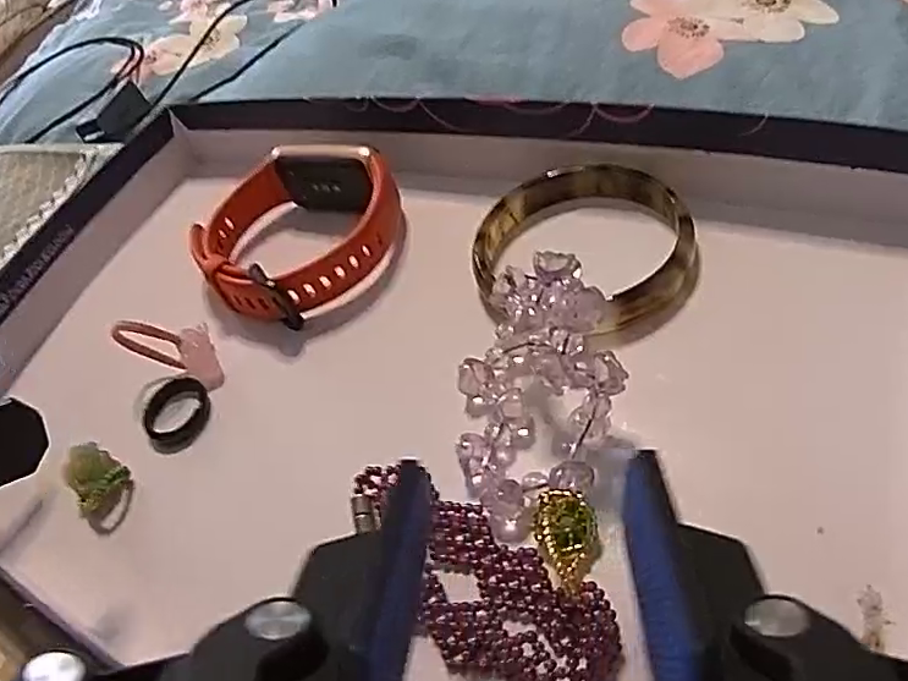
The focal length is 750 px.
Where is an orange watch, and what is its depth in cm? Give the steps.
Location: (304, 175)
Edge pixels: (225, 303), (380, 158)
Size in pixels = sqrt((380 - 225)^2 + (303 - 158)^2) = 212 px
Physical size: about 6.6 cm
Distance from the camera = focal length * physical size / size in pixels = 750 * 6.6 / 212 = 23.3 cm
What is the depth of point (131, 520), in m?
0.179
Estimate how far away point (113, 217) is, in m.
0.270
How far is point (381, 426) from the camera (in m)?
0.185
